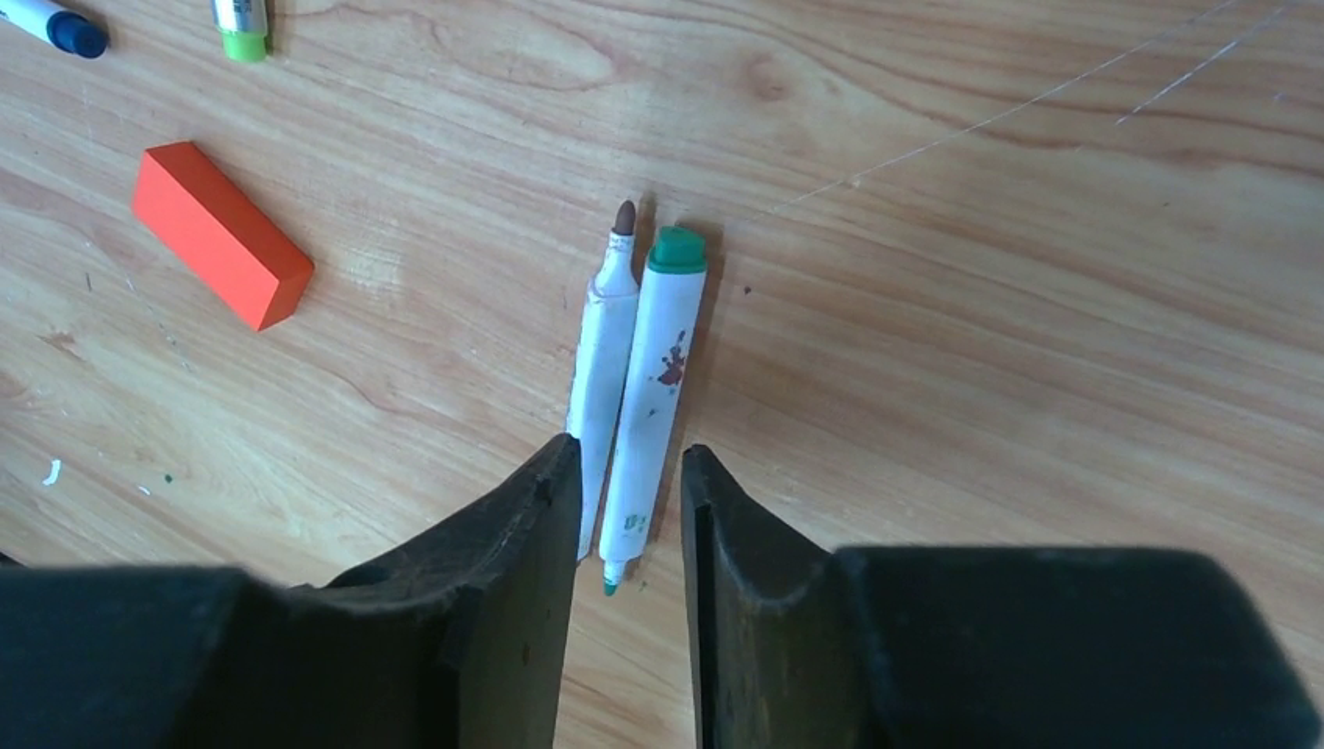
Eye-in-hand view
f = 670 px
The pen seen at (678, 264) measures 1.2 cm across.
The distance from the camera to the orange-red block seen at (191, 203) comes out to 18.0 cm.
